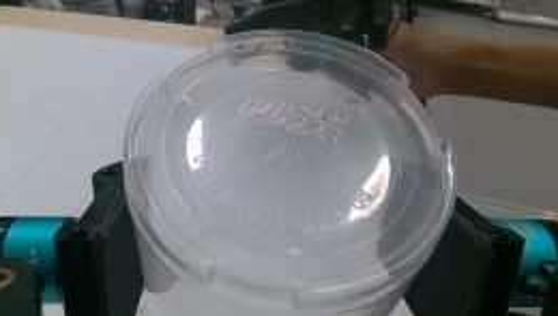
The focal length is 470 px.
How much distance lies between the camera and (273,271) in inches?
2.71

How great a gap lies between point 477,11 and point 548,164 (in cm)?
126.8

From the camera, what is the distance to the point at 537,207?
148.5 cm

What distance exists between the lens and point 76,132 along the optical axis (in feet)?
1.362

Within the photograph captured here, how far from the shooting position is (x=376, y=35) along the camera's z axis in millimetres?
351

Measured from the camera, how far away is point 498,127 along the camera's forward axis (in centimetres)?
186.4

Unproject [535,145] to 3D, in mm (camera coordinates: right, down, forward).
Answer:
(916, -42, 1793)

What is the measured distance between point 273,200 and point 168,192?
0.017 m

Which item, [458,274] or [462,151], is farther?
[462,151]

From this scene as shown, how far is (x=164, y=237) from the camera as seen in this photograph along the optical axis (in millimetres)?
71

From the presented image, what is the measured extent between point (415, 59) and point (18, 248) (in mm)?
376

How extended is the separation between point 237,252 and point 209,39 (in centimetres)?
60.7

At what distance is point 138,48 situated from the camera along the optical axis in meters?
0.573

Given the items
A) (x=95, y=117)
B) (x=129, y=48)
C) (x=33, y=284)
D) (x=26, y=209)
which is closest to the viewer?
(x=33, y=284)

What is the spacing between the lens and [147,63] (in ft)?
1.783

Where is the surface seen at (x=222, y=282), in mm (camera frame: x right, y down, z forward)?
(-8, 18, 68)

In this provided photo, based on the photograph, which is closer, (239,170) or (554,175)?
(239,170)
